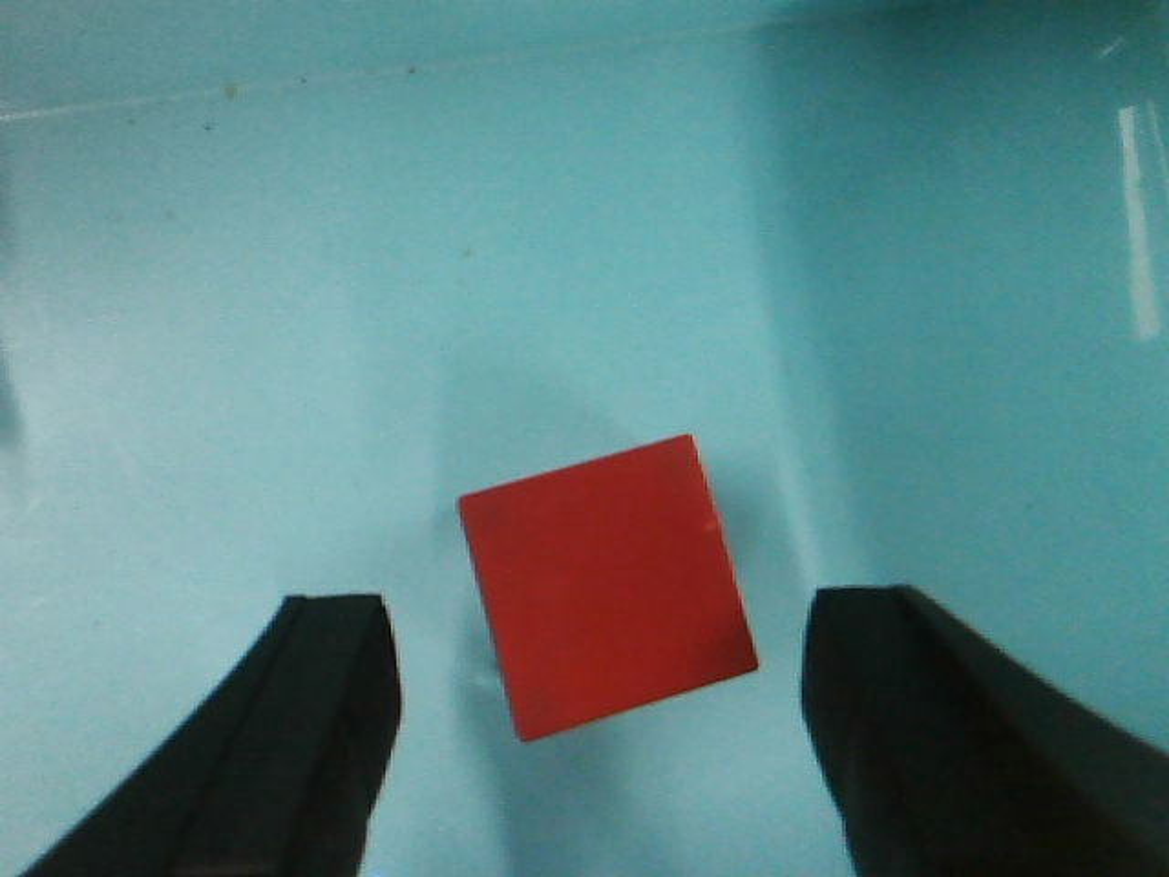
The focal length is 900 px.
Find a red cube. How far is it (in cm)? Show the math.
Pixel: (603, 561)
Edge pixels: (489, 620), (727, 554)
Size in the image = sqrt((727 - 489)^2 + (620 - 554)^2) = 247 px
Actual size ≈ 3.6 cm
Depth = focal length * actual size / size in the image = 900 * 3.6 / 247 = 13.1 cm
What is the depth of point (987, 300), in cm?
18.3
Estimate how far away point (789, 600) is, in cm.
17.1
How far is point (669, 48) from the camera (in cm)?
18.0
